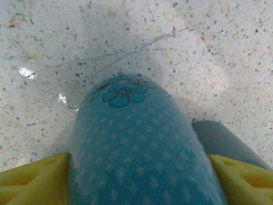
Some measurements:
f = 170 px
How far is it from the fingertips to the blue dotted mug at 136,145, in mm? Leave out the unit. 35
